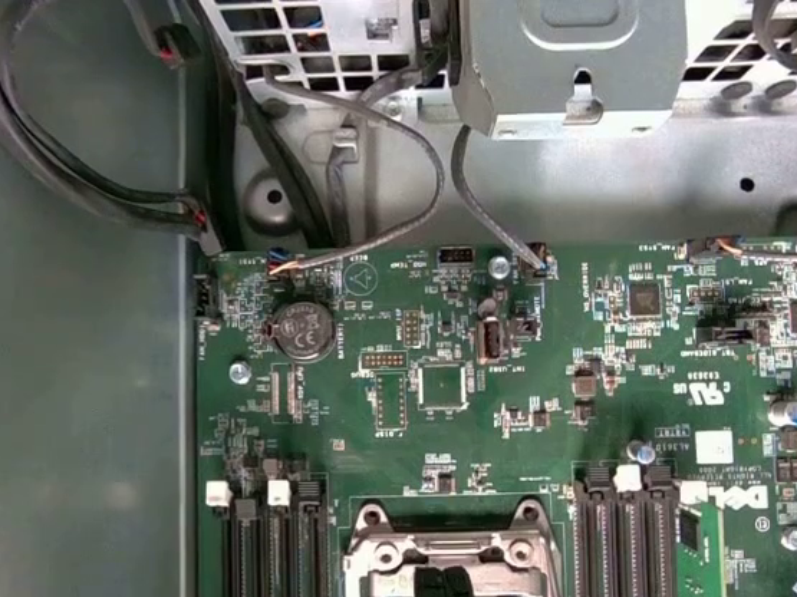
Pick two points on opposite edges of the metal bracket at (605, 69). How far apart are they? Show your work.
Physical size ≈ 5.0 cm
Opposite edges: (461, 69), (685, 69)
Apparent size = 685 − 461 = 224 px
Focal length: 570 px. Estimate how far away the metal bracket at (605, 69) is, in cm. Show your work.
Depth = focal length × physical size / apparent size = 570 × 5.0 / 224 = 12.7 cm
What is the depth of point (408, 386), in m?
0.204
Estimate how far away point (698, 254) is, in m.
0.201
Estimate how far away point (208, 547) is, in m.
0.202
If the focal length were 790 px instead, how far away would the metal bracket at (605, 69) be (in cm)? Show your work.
Depth = focal length × physical size / apparent size = 790 × 5.0 / 224 = 17.6 cm
